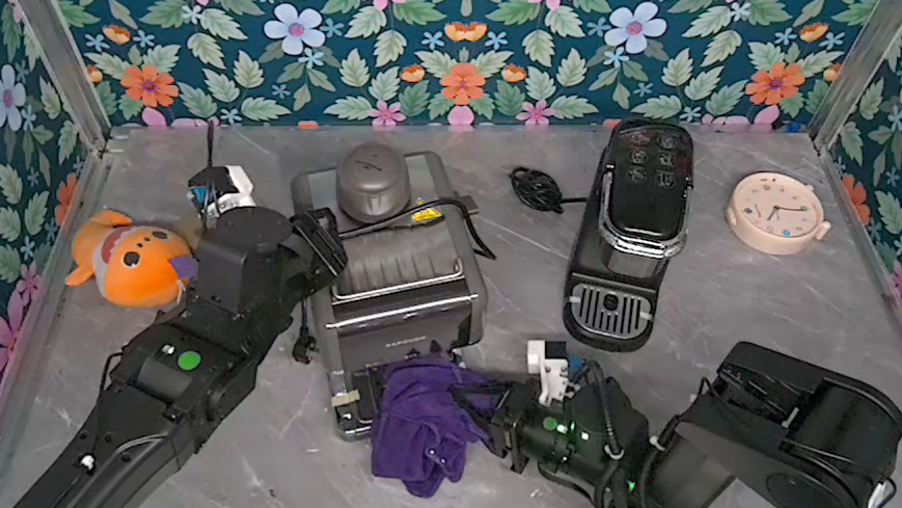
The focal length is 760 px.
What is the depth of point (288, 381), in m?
0.956
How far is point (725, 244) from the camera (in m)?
1.086
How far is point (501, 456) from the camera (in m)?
0.832
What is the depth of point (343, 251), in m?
0.699
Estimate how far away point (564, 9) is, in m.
1.100
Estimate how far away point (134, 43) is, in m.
1.137
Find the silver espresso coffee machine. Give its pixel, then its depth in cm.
(412, 285), 70.1 cm
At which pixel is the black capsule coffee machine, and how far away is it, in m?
(635, 231), 0.822 m
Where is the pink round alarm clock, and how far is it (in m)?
(779, 213), 1.085 m
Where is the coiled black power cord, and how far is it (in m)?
(535, 188), 1.088 m
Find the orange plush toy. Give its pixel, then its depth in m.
(129, 264), 0.954 m
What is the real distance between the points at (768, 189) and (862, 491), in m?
0.691
